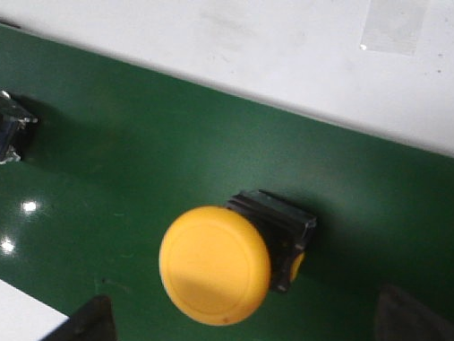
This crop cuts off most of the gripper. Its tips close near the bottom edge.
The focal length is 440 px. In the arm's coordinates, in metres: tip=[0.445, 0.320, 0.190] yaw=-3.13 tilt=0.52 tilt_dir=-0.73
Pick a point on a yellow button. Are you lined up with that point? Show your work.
Yellow button: at (213, 256)
Spot straight below the gripper: (331, 268)
Gap right in the picture ≈ -0.023 m
Gap up in the picture ≈ 0.014 m
Picture right, in the arm's axes = (cos(yaw), sin(yaw)) = (cos(-3.13), sin(-3.13)) = (-1.000, -0.012)
Picture up, in the arm's axes = (-sin(yaw), cos(yaw)) = (0.012, -1.000)
Move = gap right × picture right + gap up × picture up = -0.023 × (-1.000, -0.012) + 0.014 × (0.012, -1.000) = (0.023, -0.014) m
Target = tip + move = (0.445, 0.320) + (0.023, -0.014) = (0.468, 0.306) m
Distance to move = √(0.023² + (-0.014)²) = 0.027 m
Lined up (within 0.02 m)? 0.027 ≥ 0.02, so no
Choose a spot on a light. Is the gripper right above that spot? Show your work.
Light: at (6, 246)
Spot straight below the gripper: (331, 268)
Gap right in the picture ≈ -0.208 m
Gap up in the picture ≈ 0.006 m
Picture right, in the arm's axes = (cos(yaw), sin(yaw)) = (cos(-3.13), sin(-3.13)) = (-1.000, -0.012)
Picture up, in the arm's axes = (-sin(yaw), cos(yaw)) = (0.012, -1.000)
Move = gap right × picture right + gap up × picture up = -0.208 × (-1.000, -0.012) + 0.006 × (0.012, -1.000) = (0.208, -0.004) m
Target = tip + move = (0.445, 0.320) + (0.208, -0.004) = (0.653, 0.316) m
Distance to move = √(0.208² + (-0.004)²) = 0.208 m
Lined up (within 0.02 m)? 0.208 ≥ 0.02, so no
